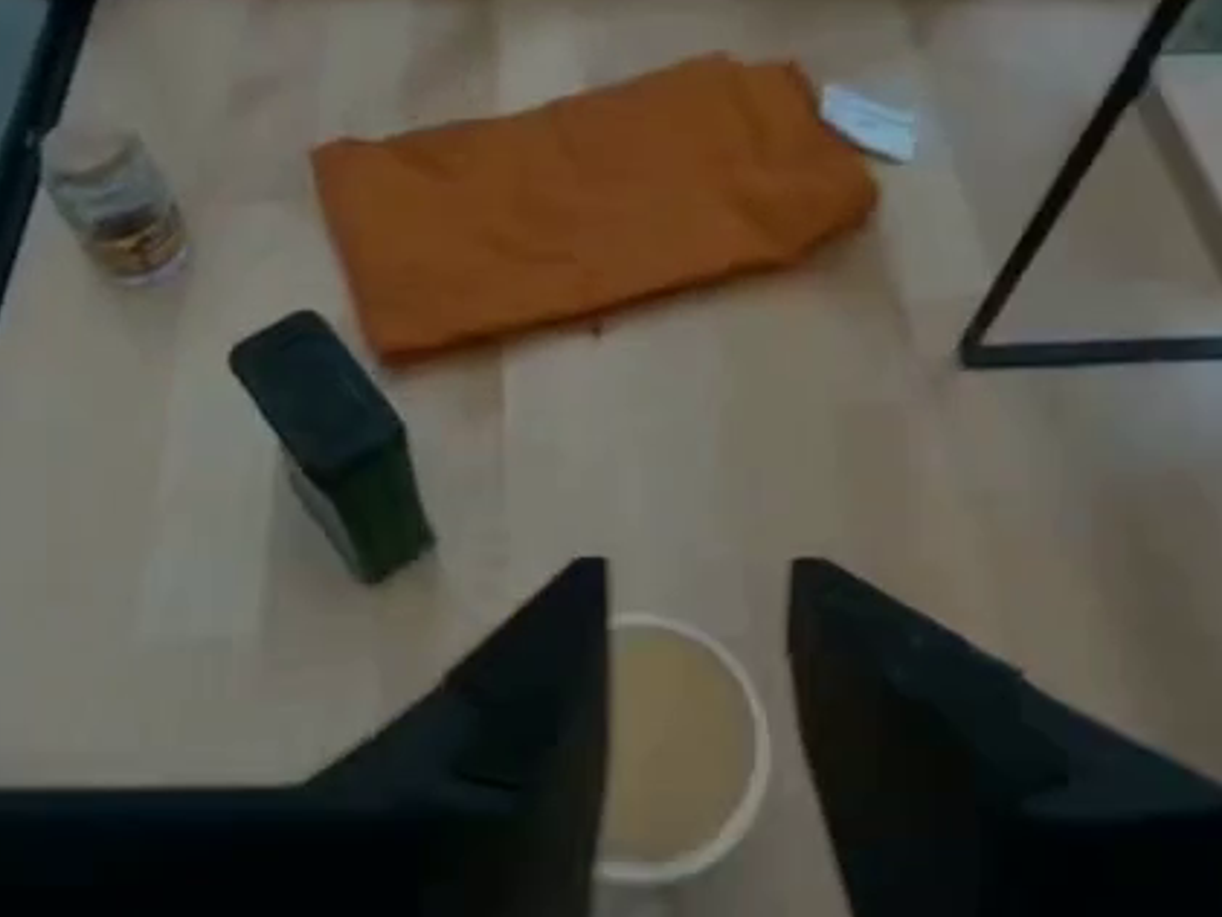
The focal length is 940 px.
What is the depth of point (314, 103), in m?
0.450
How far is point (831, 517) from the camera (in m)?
0.354
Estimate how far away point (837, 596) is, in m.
0.092
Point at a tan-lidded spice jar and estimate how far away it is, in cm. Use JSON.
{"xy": [103, 181], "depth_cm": 34.9}
